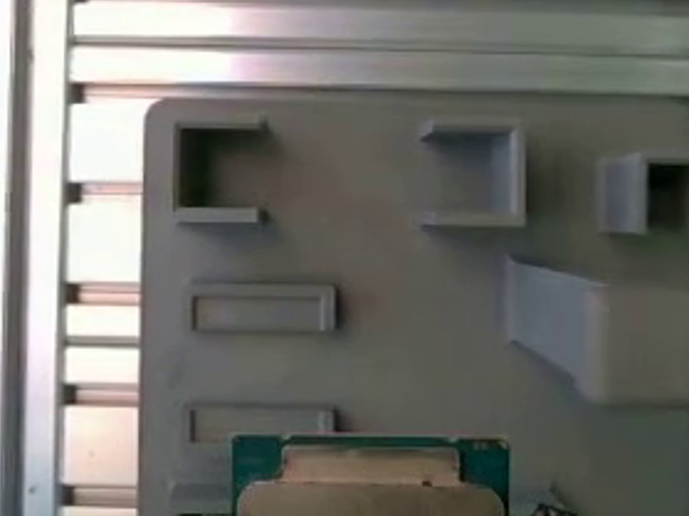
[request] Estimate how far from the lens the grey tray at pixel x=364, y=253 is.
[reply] 0.383 m.
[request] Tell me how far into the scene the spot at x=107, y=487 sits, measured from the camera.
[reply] 0.393 m.
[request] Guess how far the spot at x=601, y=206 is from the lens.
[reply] 0.384 m.
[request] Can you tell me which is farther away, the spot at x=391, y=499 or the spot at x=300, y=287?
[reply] The spot at x=300, y=287.
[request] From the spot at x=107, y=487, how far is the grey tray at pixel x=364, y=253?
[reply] 0.138 m.
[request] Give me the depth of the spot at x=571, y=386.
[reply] 0.389 m.
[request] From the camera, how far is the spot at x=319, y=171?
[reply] 0.382 m.
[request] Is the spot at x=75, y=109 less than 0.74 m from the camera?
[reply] Yes.
